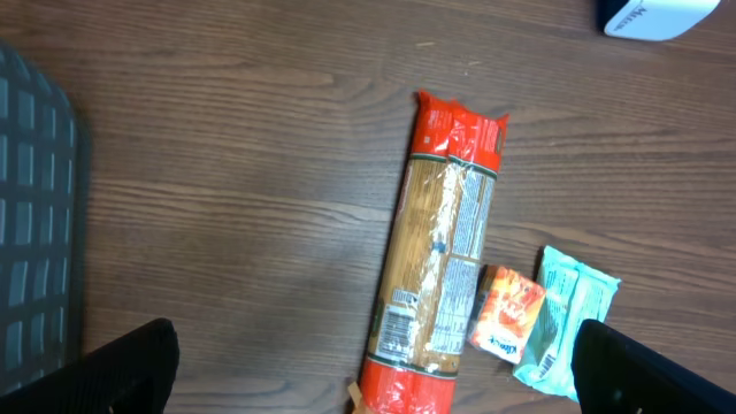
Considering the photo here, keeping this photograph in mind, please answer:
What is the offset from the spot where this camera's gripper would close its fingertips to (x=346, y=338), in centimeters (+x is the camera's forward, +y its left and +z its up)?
(24.6, 2.1, -8.5)

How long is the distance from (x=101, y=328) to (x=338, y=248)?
0.699ft

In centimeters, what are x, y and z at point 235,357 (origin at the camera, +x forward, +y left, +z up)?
(32.8, 11.9, -13.1)

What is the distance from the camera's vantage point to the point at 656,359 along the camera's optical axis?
7.0cm

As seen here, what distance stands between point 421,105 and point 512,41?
0.130m

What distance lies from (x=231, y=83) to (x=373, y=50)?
0.139 metres

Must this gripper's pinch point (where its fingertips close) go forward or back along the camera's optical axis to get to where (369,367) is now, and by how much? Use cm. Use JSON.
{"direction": "forward", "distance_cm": 22.5}

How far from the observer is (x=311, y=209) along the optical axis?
34.7cm

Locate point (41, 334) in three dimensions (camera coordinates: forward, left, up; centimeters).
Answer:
(25.9, 23.0, -8.8)

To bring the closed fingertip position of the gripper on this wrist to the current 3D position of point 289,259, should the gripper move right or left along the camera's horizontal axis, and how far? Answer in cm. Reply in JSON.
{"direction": "left", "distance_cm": 7.3}

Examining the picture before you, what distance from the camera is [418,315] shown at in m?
0.315

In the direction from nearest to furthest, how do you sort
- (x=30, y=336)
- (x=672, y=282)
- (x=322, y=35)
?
(x=30, y=336), (x=322, y=35), (x=672, y=282)

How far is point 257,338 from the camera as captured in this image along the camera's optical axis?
0.331 meters

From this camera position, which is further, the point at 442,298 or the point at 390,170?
the point at 390,170

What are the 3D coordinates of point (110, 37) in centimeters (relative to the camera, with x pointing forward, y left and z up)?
(33.7, 23.6, 15.6)

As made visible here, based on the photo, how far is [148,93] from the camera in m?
0.337

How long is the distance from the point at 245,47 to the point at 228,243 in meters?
0.184

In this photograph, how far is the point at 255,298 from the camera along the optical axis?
0.334m

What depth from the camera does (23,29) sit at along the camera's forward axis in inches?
12.91

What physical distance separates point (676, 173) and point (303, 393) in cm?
44.6

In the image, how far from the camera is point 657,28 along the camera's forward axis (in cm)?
38.5

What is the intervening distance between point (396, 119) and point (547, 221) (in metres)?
0.184

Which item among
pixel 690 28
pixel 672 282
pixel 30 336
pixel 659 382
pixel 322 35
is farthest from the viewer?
pixel 690 28

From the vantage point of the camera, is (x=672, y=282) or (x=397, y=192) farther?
(x=672, y=282)

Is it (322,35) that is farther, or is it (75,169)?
(322,35)

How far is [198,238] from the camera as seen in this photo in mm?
332

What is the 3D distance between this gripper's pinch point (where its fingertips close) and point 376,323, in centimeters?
24.2
